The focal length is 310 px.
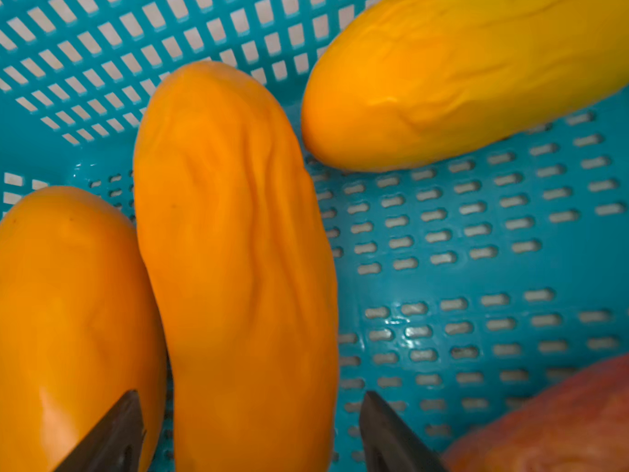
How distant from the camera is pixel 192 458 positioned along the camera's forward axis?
0.07 metres

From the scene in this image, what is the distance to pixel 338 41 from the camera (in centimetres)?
11.5

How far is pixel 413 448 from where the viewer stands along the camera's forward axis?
0.08m

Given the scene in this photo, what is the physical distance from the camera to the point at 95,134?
0.16 meters

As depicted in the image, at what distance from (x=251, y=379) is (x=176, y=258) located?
0.119 feet

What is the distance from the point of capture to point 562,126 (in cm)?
14.8

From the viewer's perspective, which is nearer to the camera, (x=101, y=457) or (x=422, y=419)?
(x=101, y=457)

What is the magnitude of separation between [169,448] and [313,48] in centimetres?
19.1

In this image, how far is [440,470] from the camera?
0.07m

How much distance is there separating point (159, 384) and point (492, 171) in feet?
0.53

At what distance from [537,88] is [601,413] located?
0.09 m

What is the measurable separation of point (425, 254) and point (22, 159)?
0.687ft

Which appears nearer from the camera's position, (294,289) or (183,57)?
(294,289)

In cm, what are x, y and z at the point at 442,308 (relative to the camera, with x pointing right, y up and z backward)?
(5.2, -2.8, -14.0)

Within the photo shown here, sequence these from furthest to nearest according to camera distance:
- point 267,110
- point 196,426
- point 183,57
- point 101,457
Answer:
point 183,57 > point 267,110 > point 196,426 > point 101,457

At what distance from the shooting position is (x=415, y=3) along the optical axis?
0.337 feet

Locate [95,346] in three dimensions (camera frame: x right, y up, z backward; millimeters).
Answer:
(-73, -35, -90)

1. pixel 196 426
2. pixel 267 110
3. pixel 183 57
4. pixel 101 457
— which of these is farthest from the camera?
pixel 183 57

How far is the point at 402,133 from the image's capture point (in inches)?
4.31

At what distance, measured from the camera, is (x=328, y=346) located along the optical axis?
0.301ft

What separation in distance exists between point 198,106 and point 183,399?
0.08 meters

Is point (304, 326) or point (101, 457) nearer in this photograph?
point (101, 457)

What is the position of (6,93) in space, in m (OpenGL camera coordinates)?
(-0.148, 0.065, -0.122)
